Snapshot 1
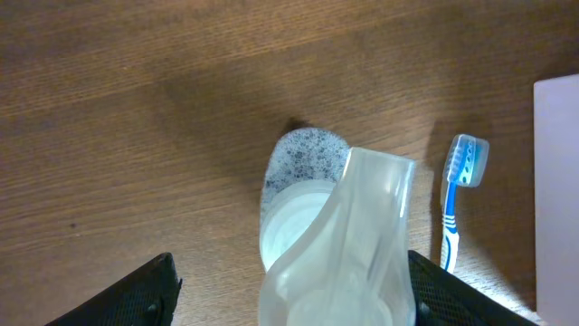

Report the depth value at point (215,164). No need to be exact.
225 millimeters
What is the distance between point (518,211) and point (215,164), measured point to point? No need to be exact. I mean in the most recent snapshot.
240 millimeters
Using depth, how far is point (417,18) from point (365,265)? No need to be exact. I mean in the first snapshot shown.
194 millimeters
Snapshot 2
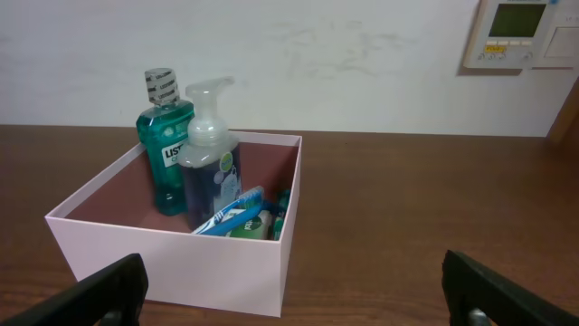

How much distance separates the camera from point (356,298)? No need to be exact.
278 millimeters
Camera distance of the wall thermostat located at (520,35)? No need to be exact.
518 millimeters
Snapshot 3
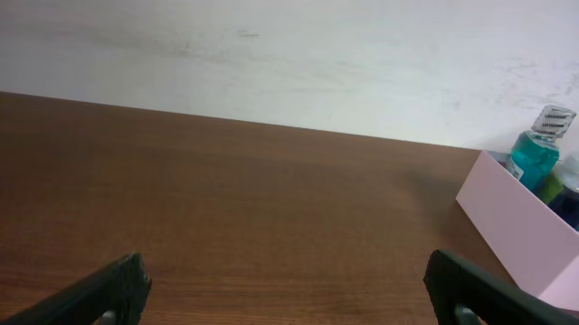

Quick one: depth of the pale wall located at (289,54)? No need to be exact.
559 millimeters
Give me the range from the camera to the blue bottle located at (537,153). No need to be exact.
366 millimeters
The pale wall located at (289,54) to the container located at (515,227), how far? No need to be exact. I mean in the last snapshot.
446 millimeters
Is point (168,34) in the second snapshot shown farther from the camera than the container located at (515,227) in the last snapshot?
yes
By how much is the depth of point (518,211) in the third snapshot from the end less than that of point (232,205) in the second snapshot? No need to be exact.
120 millimeters
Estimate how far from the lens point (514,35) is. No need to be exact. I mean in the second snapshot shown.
518 millimeters
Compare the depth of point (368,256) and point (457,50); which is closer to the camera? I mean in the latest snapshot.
point (368,256)
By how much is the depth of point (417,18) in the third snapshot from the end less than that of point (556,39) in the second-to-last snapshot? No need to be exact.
316 millimeters
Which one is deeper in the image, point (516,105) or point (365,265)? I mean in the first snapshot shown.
point (516,105)
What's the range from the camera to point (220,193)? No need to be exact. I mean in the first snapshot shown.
228 millimeters
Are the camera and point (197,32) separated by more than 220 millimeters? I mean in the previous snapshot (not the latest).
yes
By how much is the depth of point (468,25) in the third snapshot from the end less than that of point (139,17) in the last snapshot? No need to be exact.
306 millimeters
